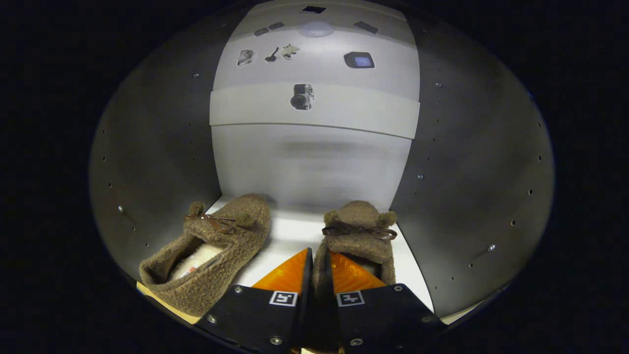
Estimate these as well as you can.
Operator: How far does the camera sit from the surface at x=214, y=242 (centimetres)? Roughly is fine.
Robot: 11 centimetres
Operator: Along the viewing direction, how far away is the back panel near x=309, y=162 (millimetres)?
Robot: 238 millimetres
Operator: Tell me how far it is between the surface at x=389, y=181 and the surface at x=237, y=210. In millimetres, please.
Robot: 229 millimetres
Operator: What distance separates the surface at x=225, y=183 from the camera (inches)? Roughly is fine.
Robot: 11 inches
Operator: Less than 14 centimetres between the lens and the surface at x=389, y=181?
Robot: Nope
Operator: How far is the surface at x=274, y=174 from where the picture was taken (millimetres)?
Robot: 251 millimetres
